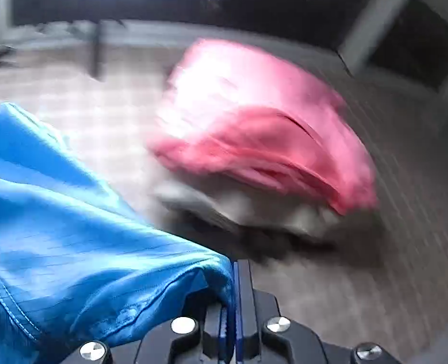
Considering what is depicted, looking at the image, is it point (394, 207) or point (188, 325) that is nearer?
point (188, 325)

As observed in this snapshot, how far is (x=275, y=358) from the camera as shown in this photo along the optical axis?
0.222ft

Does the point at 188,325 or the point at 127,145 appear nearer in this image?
the point at 188,325

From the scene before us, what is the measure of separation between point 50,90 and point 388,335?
657 millimetres

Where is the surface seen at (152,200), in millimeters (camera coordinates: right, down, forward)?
(-89, 22, 362)

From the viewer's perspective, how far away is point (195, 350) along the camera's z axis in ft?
0.24

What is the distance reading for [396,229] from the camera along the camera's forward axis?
18.86 inches

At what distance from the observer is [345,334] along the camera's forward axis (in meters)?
0.33

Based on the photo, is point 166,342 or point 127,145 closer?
point 166,342

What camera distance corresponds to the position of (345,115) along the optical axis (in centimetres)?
66.3

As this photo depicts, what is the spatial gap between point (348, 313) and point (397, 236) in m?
0.21

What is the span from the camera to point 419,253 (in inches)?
18.24

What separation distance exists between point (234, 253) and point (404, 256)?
0.33 metres

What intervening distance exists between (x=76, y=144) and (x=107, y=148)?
0.148 feet

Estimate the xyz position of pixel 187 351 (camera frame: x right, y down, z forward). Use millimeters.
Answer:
(-11, 47, 72)

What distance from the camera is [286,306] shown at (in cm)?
33.3

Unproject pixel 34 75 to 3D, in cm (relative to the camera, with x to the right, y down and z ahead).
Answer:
(-33.5, -19.0, 41.7)

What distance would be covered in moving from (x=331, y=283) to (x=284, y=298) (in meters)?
0.08

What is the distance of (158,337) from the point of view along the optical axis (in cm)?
7.1

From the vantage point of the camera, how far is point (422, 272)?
43.8cm

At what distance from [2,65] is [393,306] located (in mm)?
806
